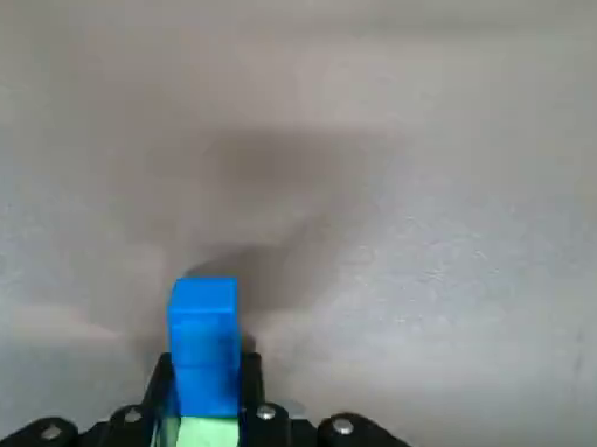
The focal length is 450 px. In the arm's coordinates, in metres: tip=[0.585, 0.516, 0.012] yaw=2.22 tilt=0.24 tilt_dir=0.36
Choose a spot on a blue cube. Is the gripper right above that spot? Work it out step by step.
Blue cube: pixel (202, 334)
Where the gripper would land: (213, 372)
Error right in the image: about 0.000 m
Error up in the image: about 0.029 m
Image right, in the arm's axes = (cos(yaw), sin(yaw)) = (cos(2.22), sin(2.22)) = (-0.605, 0.797)
Image up, in the arm's axes = (-sin(yaw), cos(yaw)) = (-0.797, -0.605)
Move = error right * image right + error up * image up = 0.000 * (-0.605, 0.797) + 0.029 * (-0.797, -0.605) = (-0.023, -0.018) m
New position = tip + move = (0.585, 0.516) + (-0.023, -0.018) = (0.562, 0.498) m
Distance to move = sqrt((-0.023)^2 + (-0.018)^2) = 0.029 m
Lined up (within 0.02 m)? 0.029 >= 0.02, so no
